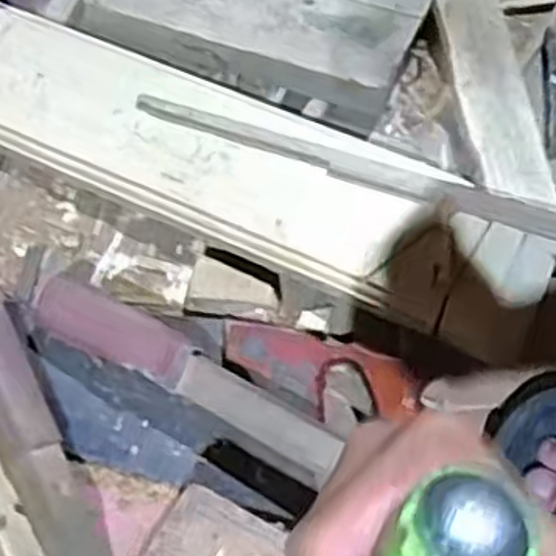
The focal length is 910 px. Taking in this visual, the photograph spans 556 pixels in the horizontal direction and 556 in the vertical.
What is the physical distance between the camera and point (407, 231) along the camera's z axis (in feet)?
1.906

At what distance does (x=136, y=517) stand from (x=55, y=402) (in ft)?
0.290

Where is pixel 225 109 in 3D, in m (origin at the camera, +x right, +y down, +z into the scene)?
(-0.037, -0.117, 0.626)

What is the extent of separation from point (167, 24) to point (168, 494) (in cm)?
32.6

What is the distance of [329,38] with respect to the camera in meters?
0.631

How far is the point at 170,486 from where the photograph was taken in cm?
57.2

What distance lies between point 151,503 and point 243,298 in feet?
0.459

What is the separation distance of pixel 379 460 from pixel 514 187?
436mm

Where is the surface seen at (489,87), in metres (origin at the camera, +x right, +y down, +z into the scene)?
(0.156, -0.140, 0.657)

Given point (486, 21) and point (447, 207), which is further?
point (486, 21)

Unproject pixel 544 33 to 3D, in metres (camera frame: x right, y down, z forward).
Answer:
(0.209, -0.192, 0.697)

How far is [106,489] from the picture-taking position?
579 millimetres

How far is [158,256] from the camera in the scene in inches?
24.95

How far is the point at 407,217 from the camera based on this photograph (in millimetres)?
583

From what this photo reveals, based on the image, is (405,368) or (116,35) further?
(116,35)

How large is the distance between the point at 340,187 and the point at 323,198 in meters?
0.013

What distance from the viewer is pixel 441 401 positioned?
58.6cm

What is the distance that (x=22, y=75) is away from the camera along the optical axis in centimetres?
65.2

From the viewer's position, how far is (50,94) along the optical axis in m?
0.646

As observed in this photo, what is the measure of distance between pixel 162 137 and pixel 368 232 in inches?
6.21

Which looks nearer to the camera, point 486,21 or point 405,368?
point 405,368
